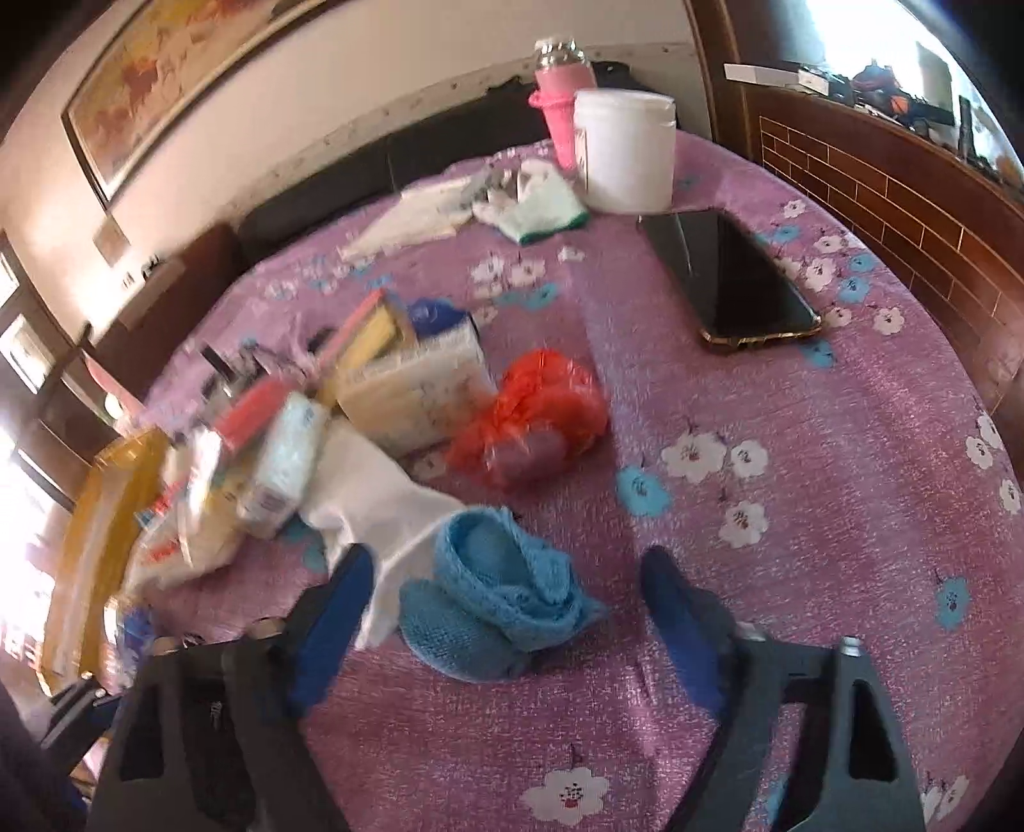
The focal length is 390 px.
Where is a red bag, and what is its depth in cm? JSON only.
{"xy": [549, 411], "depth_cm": 14.6}
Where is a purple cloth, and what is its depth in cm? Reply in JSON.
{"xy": [833, 484], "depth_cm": 11.8}
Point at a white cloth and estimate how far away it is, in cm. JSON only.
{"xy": [360, 498], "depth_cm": 14.5}
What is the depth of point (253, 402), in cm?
16.0
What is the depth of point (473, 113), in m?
1.062
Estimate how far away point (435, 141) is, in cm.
112.3
